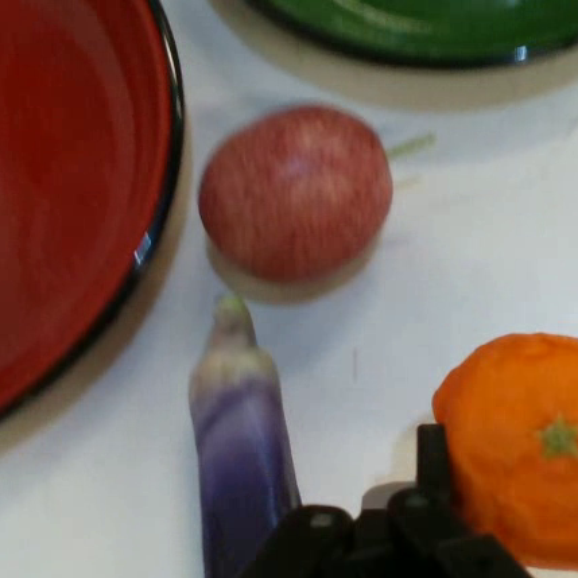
Depth comparison between the red plate @ x=78, y=84 and the reddish fruit @ x=294, y=201: which is farther? It would be the red plate.
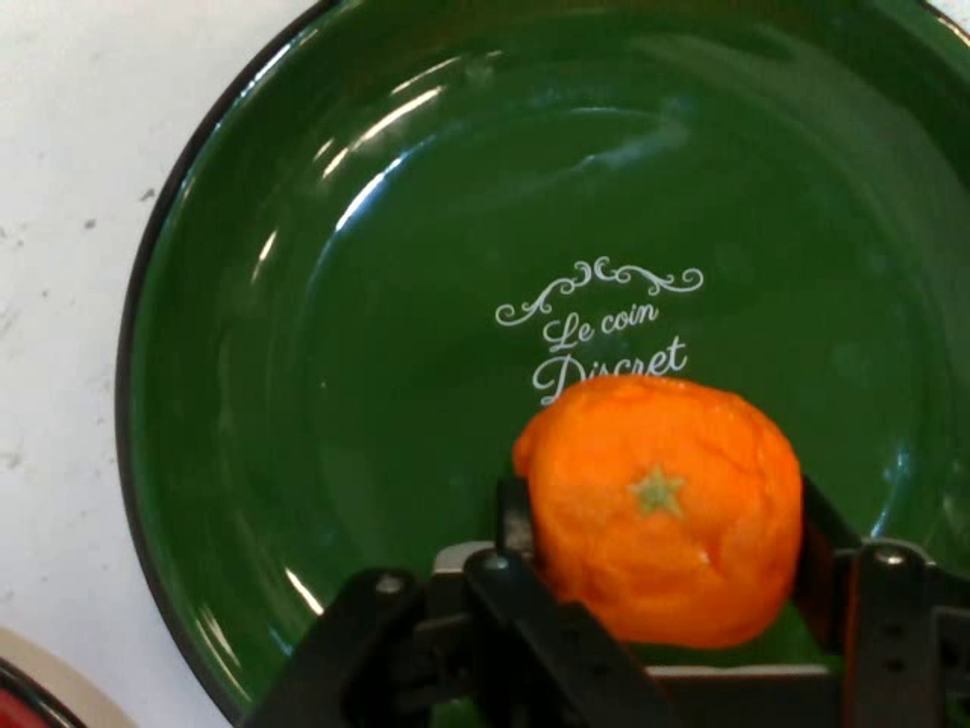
Depth comparison between the green plate @ x=449, y=211 and the orange fruit @ x=664, y=484: which is farther? It would be the green plate.
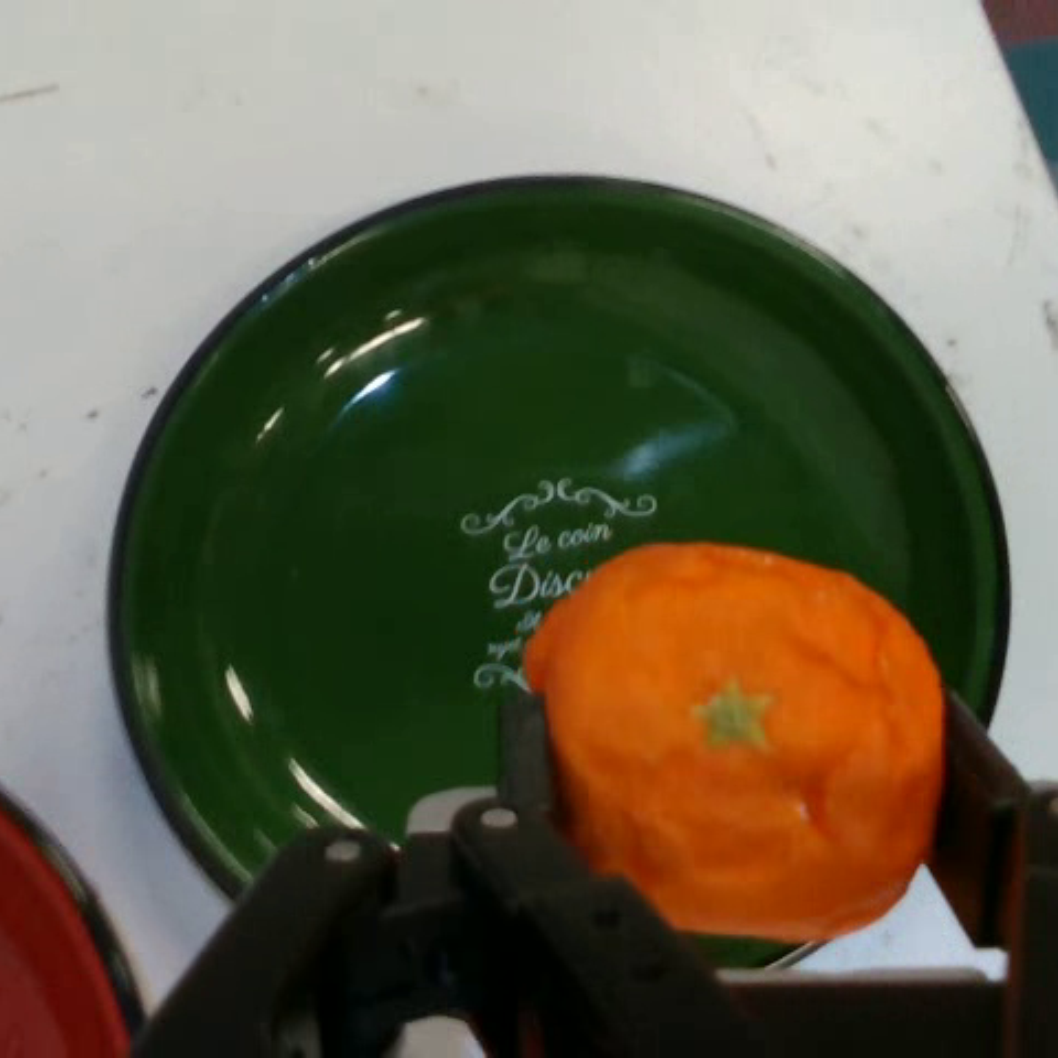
Depth comparison between the orange @ x=743, y=704 and the green plate @ x=510, y=384: which is farther? It would be the green plate.
